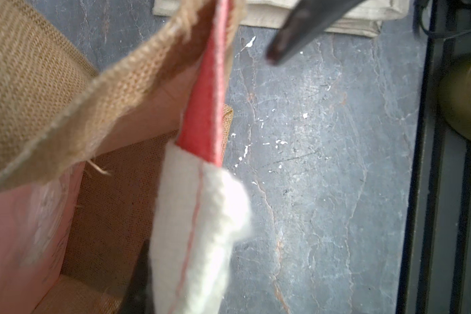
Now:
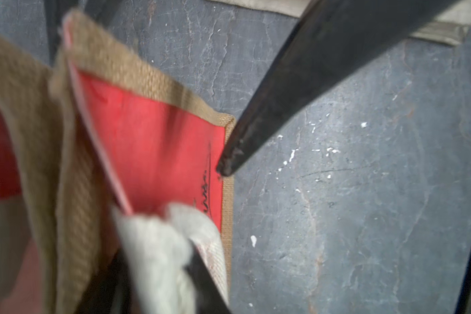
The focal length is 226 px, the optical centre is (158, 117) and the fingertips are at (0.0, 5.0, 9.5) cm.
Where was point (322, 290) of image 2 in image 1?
[285, 273]
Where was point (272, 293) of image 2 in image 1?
[240, 283]
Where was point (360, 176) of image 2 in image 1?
[307, 163]
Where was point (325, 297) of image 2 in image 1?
[288, 279]
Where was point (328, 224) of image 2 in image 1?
[284, 211]
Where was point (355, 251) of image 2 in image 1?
[310, 233]
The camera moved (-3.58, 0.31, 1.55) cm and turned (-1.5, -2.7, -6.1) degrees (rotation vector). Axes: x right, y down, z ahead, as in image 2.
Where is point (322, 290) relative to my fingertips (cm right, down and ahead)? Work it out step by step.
Same point in image 1: (285, 273)
Lens distortion: small
Without the rotation = (285, 273) rotated by (1.5, 2.7, 6.1) degrees = (279, 282)
Shift in x = 279 − 322 = -43 px
Pixels from centre = 279 − 158 = 121 px
Depth = (focal length × move right − pixels from centre × move ahead) / shift = (226 × (-3.58) − 121 × 1.55) / (-43) = (-809.08 − 187.55) / (-43) = -996.63 / (-43) = 23.2 cm
Right of the camera ≈ 17.0 cm
Down from the camera ≈ 16.7 cm
From the fingertips = (right, down, depth) − fingertips = (17.0, 16.7, 23.2) − (0.0, 5.0, 9.5) = (17.0, 11.7, 13.7) cm
Between the fingers? no
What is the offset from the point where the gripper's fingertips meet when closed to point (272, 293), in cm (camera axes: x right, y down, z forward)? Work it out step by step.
Same point in image 1: (240, 283)
Lens distortion: small
Without the rotation = (240, 283) rotated by (1.5, 2.7, 6.1) degrees = (233, 285)
Shift in x = 233 − 272 = -39 px
Pixels from centre = 233 − 158 = 75 px
Depth = (focal length × move right − pixels from centre × move ahead) / shift = (226 × (-3.58) − 75 × 1.55) / (-39) = (-809.08 − 116.25) / (-39) = -925.33 / (-39) = 23.7 cm
Right of the camera ≈ 12.0 cm
Down from the camera ≈ 17.3 cm
From the fingertips = (right, down, depth) − fingertips = (12.0, 17.3, 23.7) − (0.0, 5.0, 9.5) = (12.0, 12.3, 14.2) cm
Between the fingers? no
